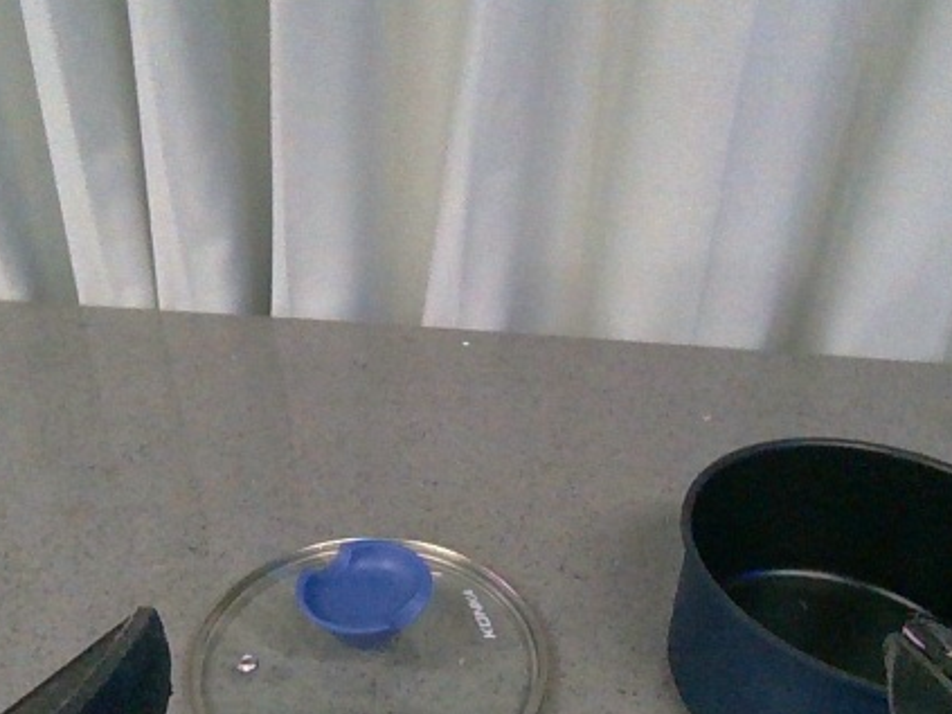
Input: Homework: in the wrist camera image, how far above or below the gripper axis is the lid at (365, 674) (mm)? Return JSON. Count down as positive.
Output: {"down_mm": 228}
Input: Which way is the pot at (822, 543), left or right of the gripper jaws? Return JSON.
Output: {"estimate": "right"}
Input: Could you tell me how far to the left or right the lid at (365, 674) is from the fingers (mm)? Return JSON. Positive means right.
Output: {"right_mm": -42}
Input: If we only count the gripper's forward direction, how far is the lid at (365, 674) from the fingertips (mm)? Return JSON.
Output: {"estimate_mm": 235}
